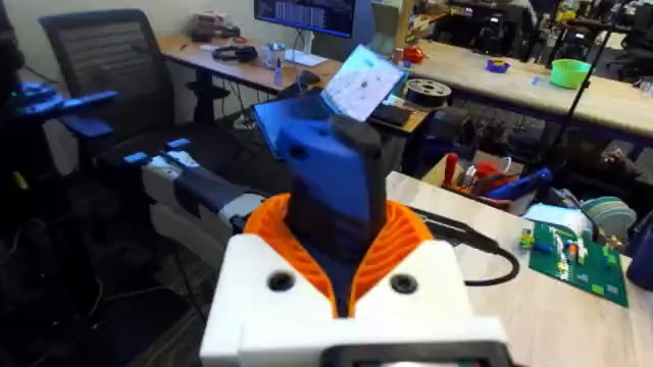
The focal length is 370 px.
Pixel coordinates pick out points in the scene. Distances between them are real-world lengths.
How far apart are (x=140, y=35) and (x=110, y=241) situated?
3.422ft

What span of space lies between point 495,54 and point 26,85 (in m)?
2.77

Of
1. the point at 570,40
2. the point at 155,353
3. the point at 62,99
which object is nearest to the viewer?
the point at 62,99

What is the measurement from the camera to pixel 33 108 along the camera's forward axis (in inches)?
39.39

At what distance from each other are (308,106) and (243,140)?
69.06 inches

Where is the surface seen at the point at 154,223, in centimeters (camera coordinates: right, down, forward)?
(-25.1, 6.5, 53.2)

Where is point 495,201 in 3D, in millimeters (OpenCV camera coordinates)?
(442, 63, 1004)

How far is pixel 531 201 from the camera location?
1.00m

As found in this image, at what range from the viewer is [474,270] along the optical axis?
2.247 feet

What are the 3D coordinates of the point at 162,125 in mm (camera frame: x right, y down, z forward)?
(-889, -277, 1972)

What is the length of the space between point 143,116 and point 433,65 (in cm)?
169.6

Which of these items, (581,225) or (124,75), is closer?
(581,225)

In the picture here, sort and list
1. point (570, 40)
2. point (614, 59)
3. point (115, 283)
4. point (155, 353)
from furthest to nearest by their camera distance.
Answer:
point (614, 59)
point (570, 40)
point (115, 283)
point (155, 353)

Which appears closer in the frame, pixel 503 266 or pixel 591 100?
pixel 503 266

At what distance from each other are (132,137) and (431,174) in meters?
1.50

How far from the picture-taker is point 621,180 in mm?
1938

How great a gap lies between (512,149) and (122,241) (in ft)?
8.49

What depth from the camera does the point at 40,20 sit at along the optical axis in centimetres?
149.0

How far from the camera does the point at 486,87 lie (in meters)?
2.08

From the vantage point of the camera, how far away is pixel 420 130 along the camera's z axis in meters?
1.61

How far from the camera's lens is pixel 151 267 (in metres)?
1.79

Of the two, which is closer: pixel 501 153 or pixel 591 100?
pixel 591 100

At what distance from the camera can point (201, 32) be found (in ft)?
7.35
